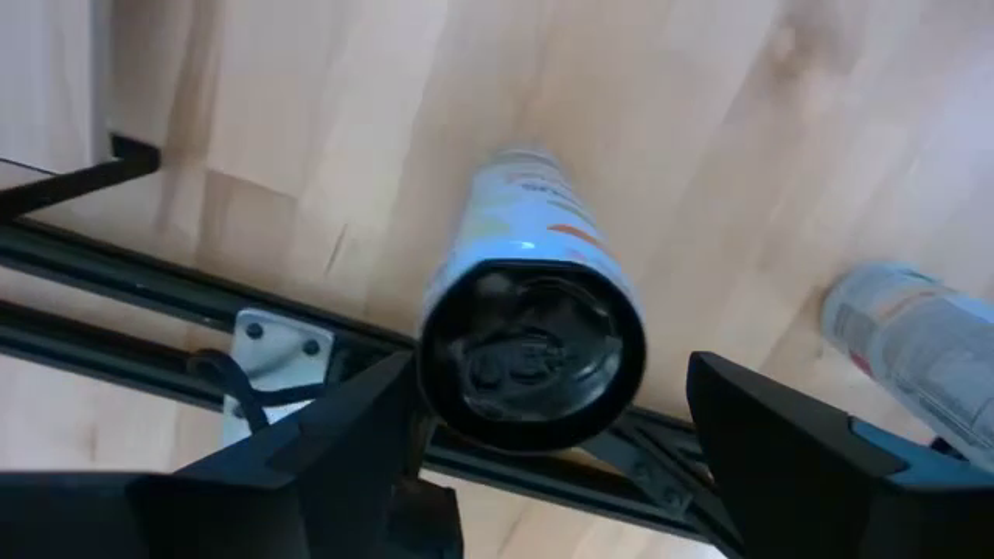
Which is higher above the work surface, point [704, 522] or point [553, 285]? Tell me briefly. The one that's higher is point [553, 285].
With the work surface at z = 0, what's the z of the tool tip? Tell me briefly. The tool tip's height over the work surface is 16.9 cm.
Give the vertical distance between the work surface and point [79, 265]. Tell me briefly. Measured up from the work surface, point [79, 265] is at 2.1 cm.
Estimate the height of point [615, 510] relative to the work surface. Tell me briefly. Relative to the work surface, the height of point [615, 510] is 2.0 cm.
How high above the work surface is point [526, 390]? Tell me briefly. Relative to the work surface, the height of point [526, 390] is 16.5 cm.
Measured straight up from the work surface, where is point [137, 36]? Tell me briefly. Relative to the work surface, the height of point [137, 36] is 0.0 cm.
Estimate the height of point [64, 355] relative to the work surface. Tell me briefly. Point [64, 355] is 1.9 cm above the work surface.
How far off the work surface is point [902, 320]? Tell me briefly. Measured up from the work surface, point [902, 320] is at 5.8 cm.
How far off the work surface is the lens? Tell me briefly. The lens's height over the work surface is 26.2 cm.
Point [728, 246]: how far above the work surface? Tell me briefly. Measured up from the work surface, point [728, 246] is at 0.0 cm.
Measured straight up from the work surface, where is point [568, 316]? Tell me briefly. Point [568, 316] is 16.3 cm above the work surface.
